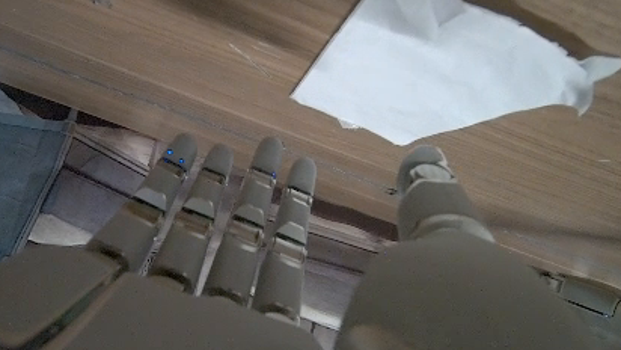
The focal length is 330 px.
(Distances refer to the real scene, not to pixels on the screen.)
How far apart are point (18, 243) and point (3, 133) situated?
0.660 feet

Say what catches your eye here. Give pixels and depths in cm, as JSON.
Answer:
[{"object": "paper", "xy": [437, 49], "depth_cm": 16.9}]

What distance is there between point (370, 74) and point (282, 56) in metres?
0.054

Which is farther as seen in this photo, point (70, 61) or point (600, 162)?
point (70, 61)

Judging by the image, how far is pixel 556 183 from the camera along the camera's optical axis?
285 mm

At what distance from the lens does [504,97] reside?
18.9 centimetres

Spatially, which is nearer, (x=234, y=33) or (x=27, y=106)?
(x=234, y=33)

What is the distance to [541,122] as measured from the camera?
0.688 ft

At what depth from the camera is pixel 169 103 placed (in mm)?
382

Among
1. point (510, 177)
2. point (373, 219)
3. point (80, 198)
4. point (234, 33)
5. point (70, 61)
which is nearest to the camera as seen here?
point (234, 33)

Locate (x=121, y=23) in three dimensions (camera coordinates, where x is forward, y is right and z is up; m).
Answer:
(0.230, -0.132, 0.097)

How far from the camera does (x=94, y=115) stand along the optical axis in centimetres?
63.1

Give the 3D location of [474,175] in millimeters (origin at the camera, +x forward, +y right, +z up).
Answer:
(321, 141, -3)

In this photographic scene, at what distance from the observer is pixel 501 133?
0.232m

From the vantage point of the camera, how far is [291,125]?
0.334 meters

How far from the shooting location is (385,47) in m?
0.178

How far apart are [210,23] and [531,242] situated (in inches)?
20.11

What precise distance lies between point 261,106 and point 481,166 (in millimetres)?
188
